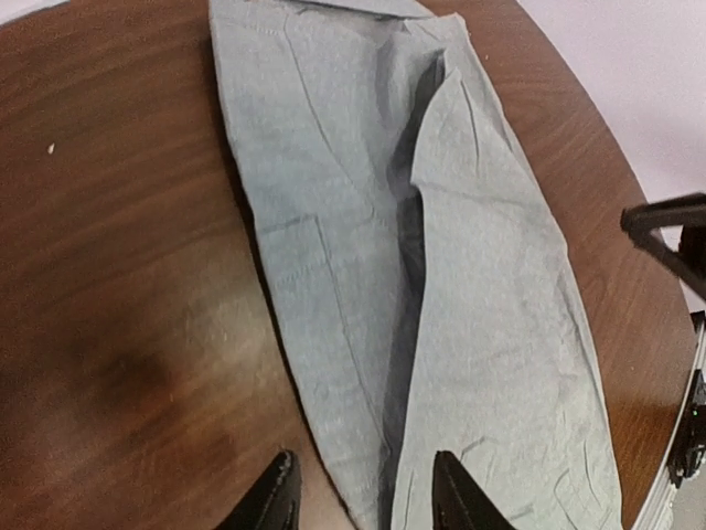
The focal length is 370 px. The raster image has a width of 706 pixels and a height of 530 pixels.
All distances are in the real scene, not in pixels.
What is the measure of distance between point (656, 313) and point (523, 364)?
12.24 inches

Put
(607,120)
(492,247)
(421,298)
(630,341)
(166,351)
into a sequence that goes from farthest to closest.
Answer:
(607,120) > (630,341) > (492,247) > (421,298) > (166,351)

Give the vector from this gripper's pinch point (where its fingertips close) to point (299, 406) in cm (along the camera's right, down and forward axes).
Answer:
(-3.3, 1.2, 8.3)

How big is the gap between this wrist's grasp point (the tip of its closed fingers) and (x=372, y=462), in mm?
90

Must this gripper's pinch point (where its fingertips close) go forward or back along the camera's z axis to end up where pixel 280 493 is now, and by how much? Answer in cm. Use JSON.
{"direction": "back", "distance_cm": 2.1}

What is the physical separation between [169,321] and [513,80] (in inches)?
15.31

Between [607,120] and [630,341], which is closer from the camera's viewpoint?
[630,341]

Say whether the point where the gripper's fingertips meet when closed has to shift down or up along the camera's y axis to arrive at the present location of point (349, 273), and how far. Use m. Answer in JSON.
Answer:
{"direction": "up", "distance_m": 0.055}

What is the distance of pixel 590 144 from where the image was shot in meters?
0.386

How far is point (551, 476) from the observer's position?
22.8 cm

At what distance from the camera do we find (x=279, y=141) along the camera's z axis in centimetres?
18.6

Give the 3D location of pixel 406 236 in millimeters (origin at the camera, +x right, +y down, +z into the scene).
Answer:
(25, -22, 209)

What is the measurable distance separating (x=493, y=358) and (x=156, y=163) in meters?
0.226

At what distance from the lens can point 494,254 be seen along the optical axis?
0.762 ft

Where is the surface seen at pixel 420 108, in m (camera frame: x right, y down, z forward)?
(0.038, -0.110, 0.226)

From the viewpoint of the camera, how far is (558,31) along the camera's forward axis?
44.3 cm

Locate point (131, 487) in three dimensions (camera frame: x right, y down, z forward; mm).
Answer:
(-108, 99, 131)

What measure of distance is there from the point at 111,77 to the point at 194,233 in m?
0.119

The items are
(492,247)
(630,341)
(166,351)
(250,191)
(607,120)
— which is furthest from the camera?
(607,120)

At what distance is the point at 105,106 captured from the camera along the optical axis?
16.3 centimetres

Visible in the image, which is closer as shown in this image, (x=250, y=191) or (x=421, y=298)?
(x=250, y=191)

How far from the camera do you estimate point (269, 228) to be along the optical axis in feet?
0.581

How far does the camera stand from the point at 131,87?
17.2 cm

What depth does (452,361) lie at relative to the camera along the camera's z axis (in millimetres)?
203

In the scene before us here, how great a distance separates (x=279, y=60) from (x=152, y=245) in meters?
0.133

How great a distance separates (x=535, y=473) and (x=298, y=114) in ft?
0.927

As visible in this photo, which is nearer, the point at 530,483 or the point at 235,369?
the point at 235,369
